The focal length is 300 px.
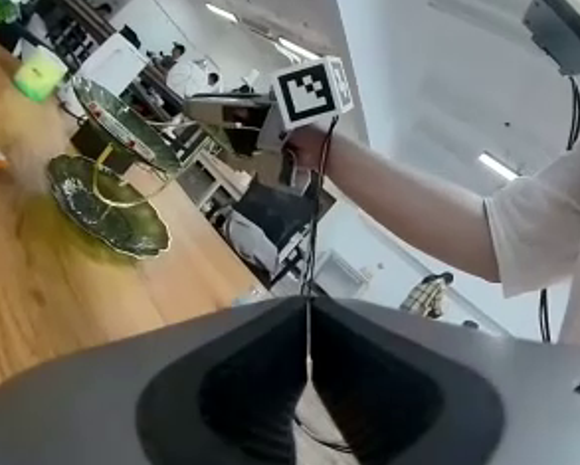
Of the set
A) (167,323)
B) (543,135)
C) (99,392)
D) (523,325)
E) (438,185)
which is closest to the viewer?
(99,392)

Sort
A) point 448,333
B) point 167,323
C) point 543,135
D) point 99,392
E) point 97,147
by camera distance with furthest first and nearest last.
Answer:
point 543,135
point 97,147
point 167,323
point 448,333
point 99,392

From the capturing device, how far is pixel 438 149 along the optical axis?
15.184 ft

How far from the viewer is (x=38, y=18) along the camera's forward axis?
307.5cm

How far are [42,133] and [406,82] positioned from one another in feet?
12.341

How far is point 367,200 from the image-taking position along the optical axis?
1.176 feet

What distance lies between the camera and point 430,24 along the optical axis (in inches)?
102.78

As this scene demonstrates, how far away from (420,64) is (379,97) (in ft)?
2.901

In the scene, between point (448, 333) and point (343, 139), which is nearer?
point (448, 333)

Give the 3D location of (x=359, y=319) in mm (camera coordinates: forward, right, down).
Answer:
(97, 22, 29)

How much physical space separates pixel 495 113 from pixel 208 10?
6.288 metres

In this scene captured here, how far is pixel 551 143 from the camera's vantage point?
2.803m

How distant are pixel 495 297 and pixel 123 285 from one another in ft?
16.681

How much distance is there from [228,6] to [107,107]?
6764 mm

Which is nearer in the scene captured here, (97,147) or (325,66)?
(325,66)

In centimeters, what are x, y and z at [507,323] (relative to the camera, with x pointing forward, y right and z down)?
(402.0, 322.4, 153.8)

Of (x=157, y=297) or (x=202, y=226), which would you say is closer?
(x=157, y=297)

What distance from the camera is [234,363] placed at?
0.080m

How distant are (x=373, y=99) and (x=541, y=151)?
7.774ft

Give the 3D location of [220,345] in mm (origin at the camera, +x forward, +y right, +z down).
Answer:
(84, -19, 32)

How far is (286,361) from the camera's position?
0.344 feet

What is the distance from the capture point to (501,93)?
9.109 ft

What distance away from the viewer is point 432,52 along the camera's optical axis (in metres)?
2.982
